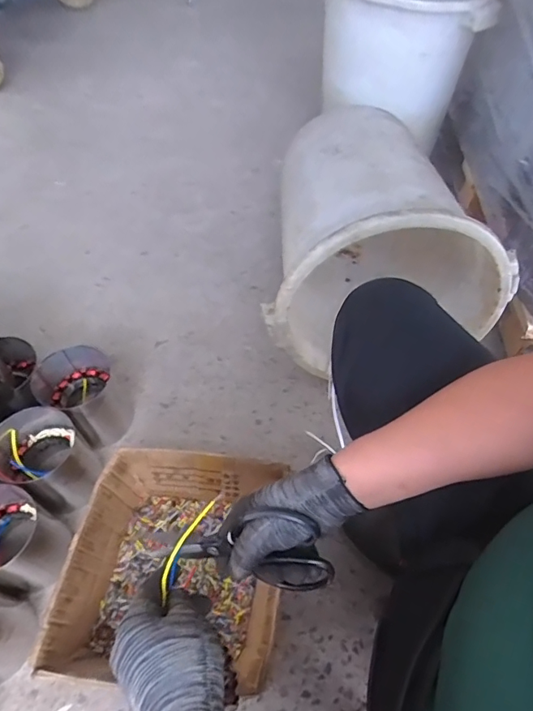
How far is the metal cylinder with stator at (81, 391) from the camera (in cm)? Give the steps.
Opposite edges: (37, 361), (125, 434)
Physical size ≈ 20.5 cm
Apparent size = √((125 - 37)² + (434 - 361)²) = 114 px
Focal length ≈ 480 px
Distance from the camera = focal length · physical size / apparent size = 480 · 20.5 / 114 = 86.3 cm
